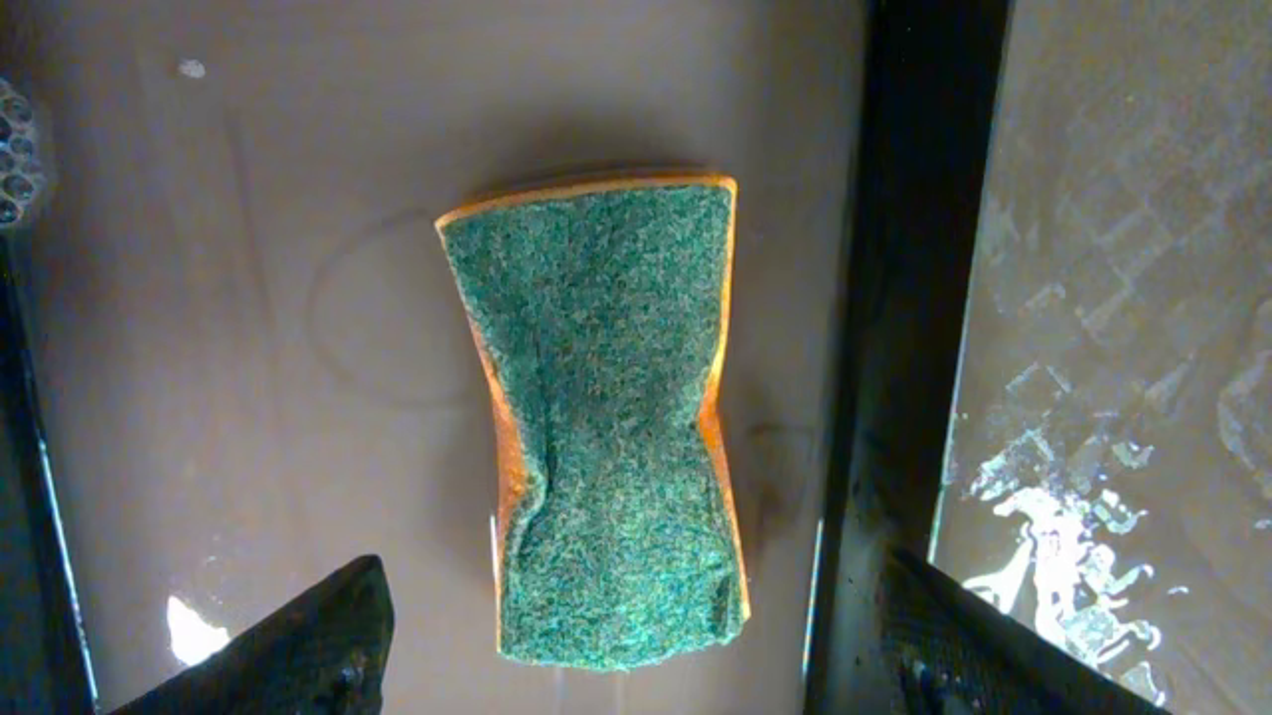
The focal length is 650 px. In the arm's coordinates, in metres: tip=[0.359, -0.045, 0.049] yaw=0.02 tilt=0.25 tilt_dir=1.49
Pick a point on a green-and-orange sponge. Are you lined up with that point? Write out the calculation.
Green-and-orange sponge: at (607, 420)
Going straight down, the gripper lands at: (629, 503)
Gap right in the image ≈ -0.005 m
Gap up in the image ≈ 0.017 m
Image right, in the arm's axes = (cos(yaw), sin(yaw)) = (cos(0.02), sin(0.02)) = (1.000, 0.020)
Image up, in the arm's axes = (-sin(yaw), cos(yaw)) = (-0.020, 1.000)
Move = gap right × image right + gap up × image up = -0.005 × (1.000, 0.020) + 0.017 × (-0.020, 1.000) = (-0.005, 0.017) m
New position = tip + move = (0.359, -0.045) + (-0.005, 0.017) = (0.354, -0.028) m
Length of the move = √((-0.005)² + 0.017²) = 0.018 m
Lined up (within 0.02 m)? 0.018 < 0.02, so yes
